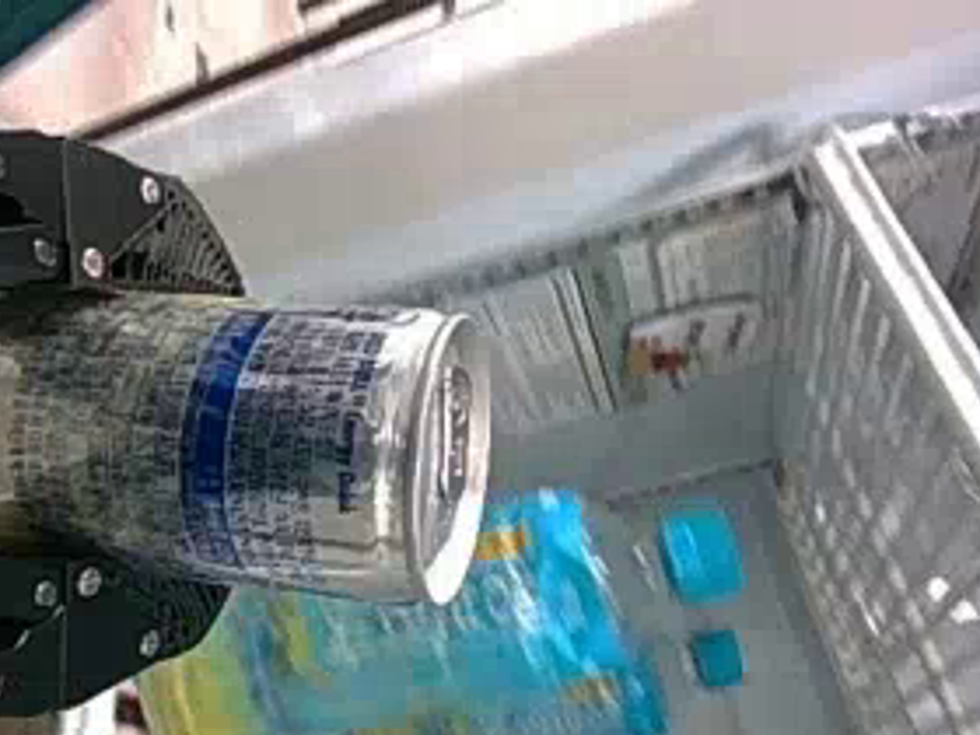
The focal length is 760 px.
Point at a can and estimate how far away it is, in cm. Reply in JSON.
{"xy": [246, 442], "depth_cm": 12.0}
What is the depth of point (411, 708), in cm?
24.3
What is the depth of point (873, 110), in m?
0.268
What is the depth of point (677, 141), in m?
0.268
